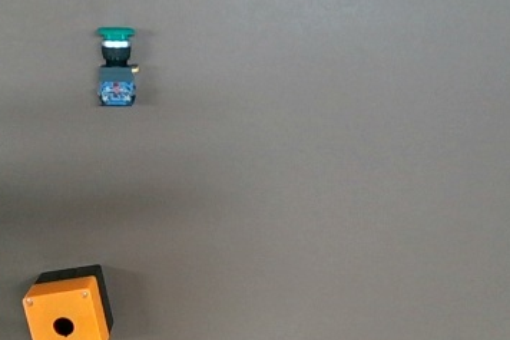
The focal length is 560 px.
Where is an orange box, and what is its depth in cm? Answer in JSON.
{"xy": [66, 304], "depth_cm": 57.9}
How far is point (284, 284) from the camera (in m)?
0.651
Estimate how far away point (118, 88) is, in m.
0.565
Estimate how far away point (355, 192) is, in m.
0.627
